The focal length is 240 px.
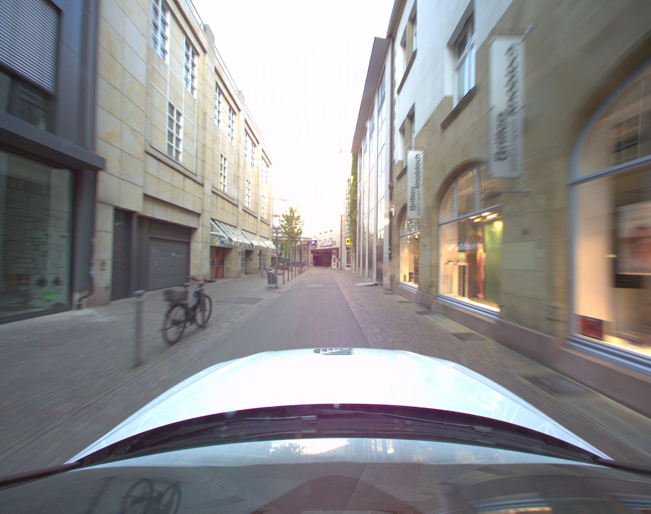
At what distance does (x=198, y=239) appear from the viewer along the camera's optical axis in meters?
13.4

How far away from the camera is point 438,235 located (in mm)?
7244

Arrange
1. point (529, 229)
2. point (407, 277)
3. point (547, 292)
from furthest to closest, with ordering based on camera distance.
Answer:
point (407, 277) > point (529, 229) > point (547, 292)

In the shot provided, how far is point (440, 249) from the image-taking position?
7.30 m

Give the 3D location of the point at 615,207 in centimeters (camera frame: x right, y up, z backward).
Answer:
(382, 63, -326)

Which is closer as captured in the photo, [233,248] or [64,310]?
[64,310]

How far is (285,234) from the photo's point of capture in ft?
107

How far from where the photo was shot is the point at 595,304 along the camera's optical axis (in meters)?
3.40

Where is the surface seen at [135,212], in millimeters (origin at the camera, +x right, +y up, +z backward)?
(-6979, 1541, -8741)

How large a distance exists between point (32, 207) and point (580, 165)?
39.8 ft

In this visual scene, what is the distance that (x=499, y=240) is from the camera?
14.1 feet

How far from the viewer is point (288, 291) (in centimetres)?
1221

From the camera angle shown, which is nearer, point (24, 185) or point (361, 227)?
point (24, 185)

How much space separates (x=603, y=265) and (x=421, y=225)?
4650mm

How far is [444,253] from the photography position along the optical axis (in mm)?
7321

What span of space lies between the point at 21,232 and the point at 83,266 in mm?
1908

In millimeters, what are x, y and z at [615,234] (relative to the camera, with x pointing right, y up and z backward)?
(3718, 277, -3173)

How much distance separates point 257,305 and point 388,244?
667cm

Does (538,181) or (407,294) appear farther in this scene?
(407,294)

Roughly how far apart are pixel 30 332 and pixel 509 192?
9.08 m

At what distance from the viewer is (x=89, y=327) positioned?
5.18m

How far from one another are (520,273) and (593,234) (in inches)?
39.0

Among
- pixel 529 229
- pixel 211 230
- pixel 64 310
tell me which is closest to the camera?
pixel 529 229
